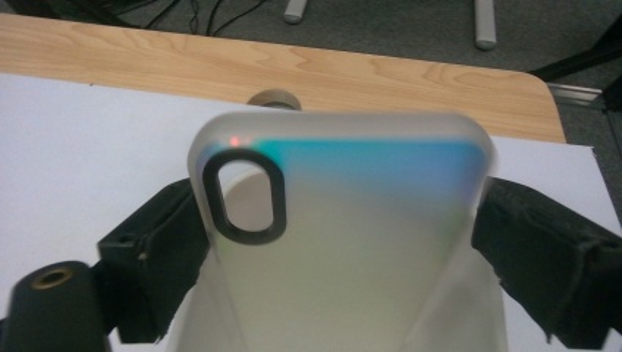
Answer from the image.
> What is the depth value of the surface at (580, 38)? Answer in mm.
1266
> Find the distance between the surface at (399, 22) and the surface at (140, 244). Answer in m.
1.446
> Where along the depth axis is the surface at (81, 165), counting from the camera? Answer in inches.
9.1
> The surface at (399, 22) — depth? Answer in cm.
129.7
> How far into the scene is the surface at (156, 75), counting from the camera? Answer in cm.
30.2
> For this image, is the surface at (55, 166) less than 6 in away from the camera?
no
